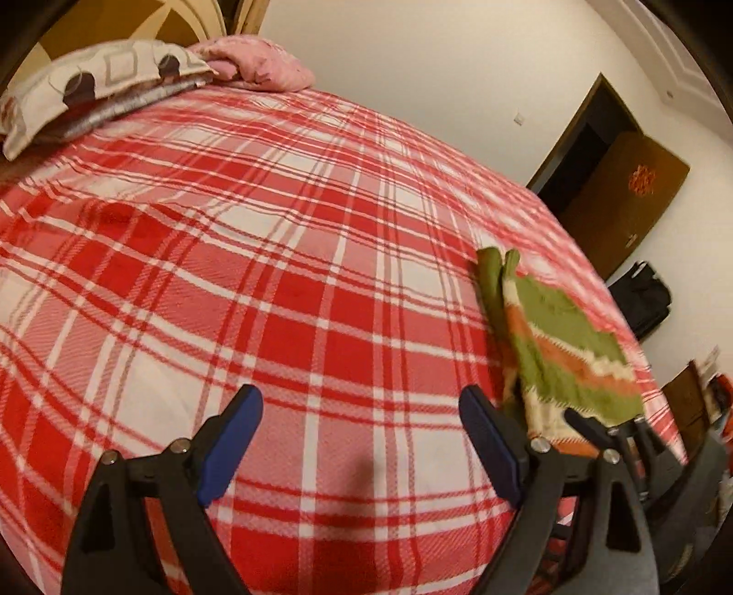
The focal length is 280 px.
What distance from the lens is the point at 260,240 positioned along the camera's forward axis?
0.675 feet

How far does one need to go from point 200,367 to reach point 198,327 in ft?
0.08

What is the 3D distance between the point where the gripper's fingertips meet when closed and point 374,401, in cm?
3.6

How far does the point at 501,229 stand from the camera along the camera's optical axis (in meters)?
0.51

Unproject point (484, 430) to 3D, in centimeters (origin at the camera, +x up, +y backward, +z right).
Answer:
(-4.0, -8.2, 4.3)

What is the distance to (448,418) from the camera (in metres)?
0.17

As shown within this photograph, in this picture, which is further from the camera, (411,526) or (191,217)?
(191,217)

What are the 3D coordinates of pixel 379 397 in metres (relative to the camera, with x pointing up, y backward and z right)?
(-0.052, -0.163, 0.013)

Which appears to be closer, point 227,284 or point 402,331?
point 227,284

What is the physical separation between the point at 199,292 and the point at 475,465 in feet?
0.69

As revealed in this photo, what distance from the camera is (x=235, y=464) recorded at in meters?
0.08

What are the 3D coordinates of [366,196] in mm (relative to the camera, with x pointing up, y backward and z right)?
(145, -331, 10)

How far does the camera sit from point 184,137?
278 millimetres

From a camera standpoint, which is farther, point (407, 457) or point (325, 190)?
point (325, 190)

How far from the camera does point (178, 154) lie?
0.818 ft

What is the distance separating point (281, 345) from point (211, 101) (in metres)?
0.59

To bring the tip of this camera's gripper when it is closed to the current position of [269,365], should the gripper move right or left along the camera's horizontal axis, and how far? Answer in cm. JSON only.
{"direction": "left", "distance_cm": 4.9}

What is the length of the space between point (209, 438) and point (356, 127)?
0.72m

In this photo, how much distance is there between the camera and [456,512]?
0.13 metres

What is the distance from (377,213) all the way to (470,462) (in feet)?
0.89

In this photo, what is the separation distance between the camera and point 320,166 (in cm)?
34.0

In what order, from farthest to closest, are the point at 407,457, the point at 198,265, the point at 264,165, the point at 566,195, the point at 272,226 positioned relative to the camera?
the point at 566,195 → the point at 264,165 → the point at 272,226 → the point at 198,265 → the point at 407,457

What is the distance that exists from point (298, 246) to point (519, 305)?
21.4cm

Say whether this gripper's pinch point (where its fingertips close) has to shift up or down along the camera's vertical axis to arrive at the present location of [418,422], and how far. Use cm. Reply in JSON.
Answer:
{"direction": "down", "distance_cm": 3.4}

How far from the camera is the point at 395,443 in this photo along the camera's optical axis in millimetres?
147

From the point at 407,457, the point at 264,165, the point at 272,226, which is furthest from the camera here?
the point at 264,165

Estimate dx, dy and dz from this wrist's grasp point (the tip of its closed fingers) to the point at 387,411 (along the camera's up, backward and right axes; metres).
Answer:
(-0.024, -0.029, 0.018)
